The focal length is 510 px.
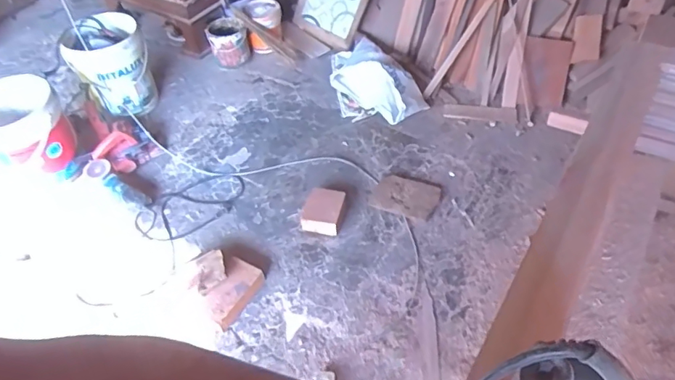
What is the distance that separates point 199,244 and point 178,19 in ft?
4.07

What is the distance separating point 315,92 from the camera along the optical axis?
7.675ft

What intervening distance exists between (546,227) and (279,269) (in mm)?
1156

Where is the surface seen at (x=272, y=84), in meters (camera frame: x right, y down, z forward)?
(-0.300, -0.488, 2.336)

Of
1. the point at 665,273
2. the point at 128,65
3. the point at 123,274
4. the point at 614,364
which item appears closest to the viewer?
the point at 614,364

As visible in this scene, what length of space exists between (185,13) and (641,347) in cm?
222.5

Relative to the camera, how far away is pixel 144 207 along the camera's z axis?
5.985 feet

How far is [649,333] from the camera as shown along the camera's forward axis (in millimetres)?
1277

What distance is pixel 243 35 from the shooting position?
7.848ft

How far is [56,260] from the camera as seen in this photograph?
1.69 m

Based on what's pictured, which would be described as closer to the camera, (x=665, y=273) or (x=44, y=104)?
(x=665, y=273)

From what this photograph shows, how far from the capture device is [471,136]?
2.07 metres

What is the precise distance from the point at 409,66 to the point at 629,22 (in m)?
0.92

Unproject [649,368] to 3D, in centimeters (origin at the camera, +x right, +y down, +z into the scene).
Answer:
(74.3, 42.5, 120.1)

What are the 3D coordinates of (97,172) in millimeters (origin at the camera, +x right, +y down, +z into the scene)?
(-889, -66, 1872)

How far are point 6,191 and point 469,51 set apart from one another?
1903mm

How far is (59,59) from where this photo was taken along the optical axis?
2396 mm

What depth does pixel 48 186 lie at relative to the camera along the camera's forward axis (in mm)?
1824

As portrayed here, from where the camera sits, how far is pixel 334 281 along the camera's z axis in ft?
5.38

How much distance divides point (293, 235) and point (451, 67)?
1080 millimetres

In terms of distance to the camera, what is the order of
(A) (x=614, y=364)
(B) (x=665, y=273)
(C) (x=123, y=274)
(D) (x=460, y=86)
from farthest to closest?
1. (D) (x=460, y=86)
2. (C) (x=123, y=274)
3. (B) (x=665, y=273)
4. (A) (x=614, y=364)

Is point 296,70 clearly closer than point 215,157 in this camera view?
No
